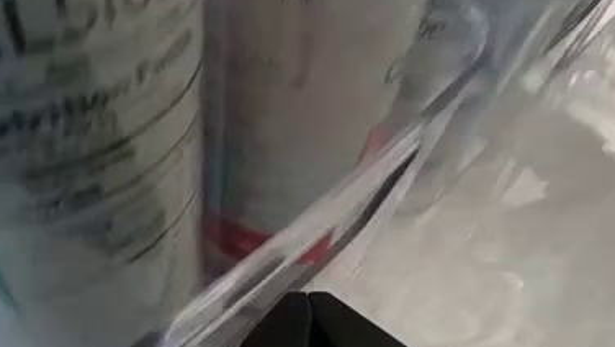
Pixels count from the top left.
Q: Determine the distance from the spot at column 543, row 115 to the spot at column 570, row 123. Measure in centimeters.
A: 1.4 centimeters
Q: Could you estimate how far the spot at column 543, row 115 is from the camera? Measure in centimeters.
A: 30.4 centimeters
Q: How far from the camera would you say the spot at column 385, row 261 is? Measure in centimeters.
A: 21.9 centimeters
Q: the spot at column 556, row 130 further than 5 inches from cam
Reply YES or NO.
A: YES
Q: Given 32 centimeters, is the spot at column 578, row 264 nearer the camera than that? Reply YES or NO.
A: YES
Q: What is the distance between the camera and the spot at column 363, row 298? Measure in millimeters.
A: 205 millimeters
